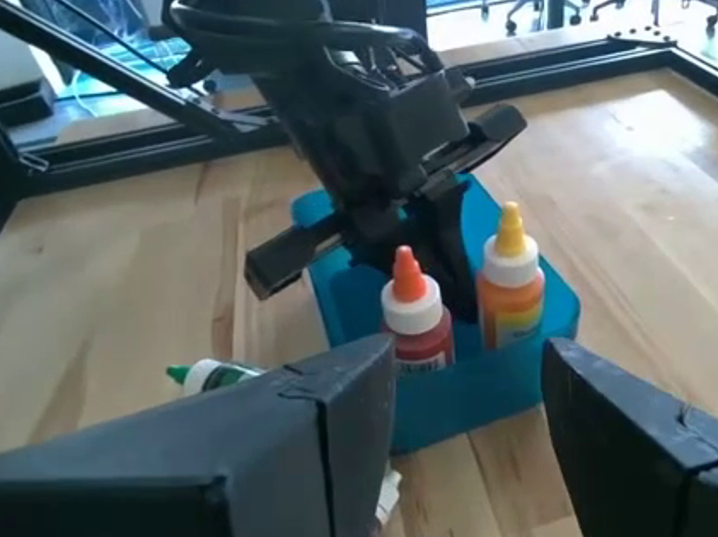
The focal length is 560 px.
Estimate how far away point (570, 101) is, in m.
0.598
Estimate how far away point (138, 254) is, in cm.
46.6
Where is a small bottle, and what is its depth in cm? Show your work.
Position in the image: (509, 278)
Edges: (478, 275), (543, 275)
Apparent size = 543 − 478 = 65 px
Real size ≈ 3.1 cm
Depth = focal length × real size / apparent size = 560 × 3.1 / 65 = 26.7 cm
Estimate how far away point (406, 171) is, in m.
0.275
